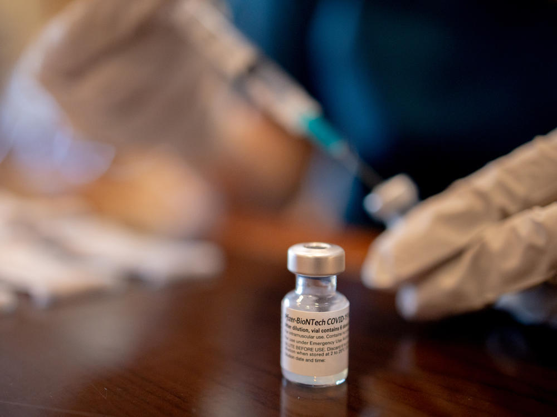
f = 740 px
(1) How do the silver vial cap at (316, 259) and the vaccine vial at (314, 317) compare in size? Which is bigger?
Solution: the vaccine vial
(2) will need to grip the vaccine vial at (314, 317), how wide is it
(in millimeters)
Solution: 16 mm
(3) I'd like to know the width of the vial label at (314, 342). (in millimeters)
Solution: 16 mm
